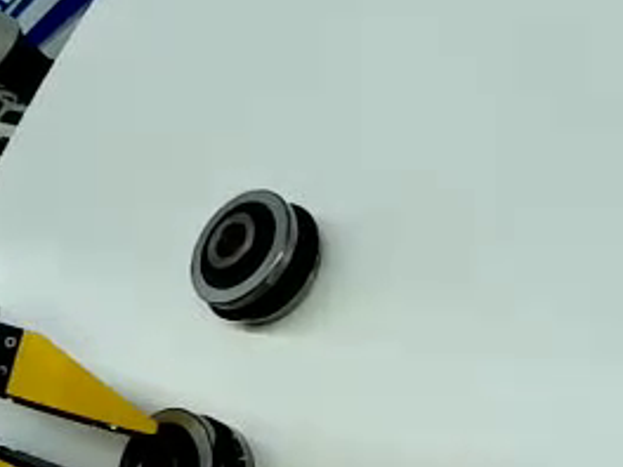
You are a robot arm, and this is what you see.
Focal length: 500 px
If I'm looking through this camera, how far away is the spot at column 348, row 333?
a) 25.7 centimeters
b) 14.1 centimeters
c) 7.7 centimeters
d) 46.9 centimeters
b

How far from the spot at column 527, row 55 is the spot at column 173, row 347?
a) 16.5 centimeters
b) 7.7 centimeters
a

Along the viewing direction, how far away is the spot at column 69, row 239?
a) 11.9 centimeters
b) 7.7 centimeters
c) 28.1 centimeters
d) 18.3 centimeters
c

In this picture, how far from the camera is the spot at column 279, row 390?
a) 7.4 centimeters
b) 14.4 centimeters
b

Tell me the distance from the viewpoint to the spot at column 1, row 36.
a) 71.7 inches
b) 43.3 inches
a

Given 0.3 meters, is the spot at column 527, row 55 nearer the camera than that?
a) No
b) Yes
b

